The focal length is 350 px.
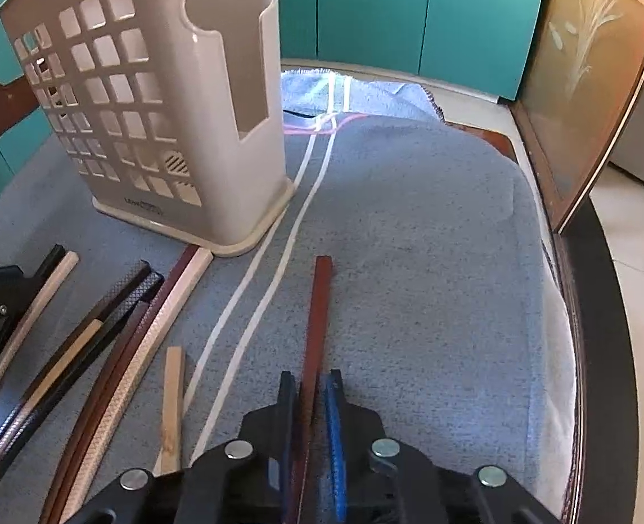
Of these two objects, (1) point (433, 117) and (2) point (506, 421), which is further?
(1) point (433, 117)

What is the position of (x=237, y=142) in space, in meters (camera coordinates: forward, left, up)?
(0.136, 0.035, 0.051)

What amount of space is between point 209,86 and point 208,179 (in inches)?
1.64

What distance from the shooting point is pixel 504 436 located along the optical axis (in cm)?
10.6

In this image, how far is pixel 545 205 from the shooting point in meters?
0.85

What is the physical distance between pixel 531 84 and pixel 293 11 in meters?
0.98

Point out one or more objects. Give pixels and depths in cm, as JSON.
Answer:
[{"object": "dark red chopstick", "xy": [318, 313], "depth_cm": 14.2}]

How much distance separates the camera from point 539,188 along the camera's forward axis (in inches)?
35.65

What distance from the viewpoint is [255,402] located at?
0.12 m

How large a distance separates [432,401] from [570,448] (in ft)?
0.25

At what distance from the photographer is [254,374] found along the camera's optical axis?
5.01 inches

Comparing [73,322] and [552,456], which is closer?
[552,456]

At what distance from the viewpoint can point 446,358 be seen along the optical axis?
0.13 metres

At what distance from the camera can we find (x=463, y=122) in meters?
1.10

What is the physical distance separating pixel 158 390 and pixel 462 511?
0.388ft

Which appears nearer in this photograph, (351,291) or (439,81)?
(351,291)

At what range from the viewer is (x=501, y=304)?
0.14m

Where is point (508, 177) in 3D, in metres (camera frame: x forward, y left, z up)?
(0.172, -0.106, 0.050)
